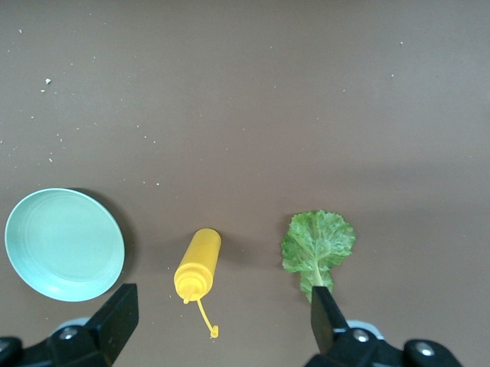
Which side of the yellow squeeze bottle at (193, 278) needs a block so the lettuce leaf can't slide sideways into it, left or right, from the camera's view? right
A pointer held at the yellow squeeze bottle at (193, 278) should indicate the lettuce leaf. Which way in the image does it aim horizontally, left or right? right
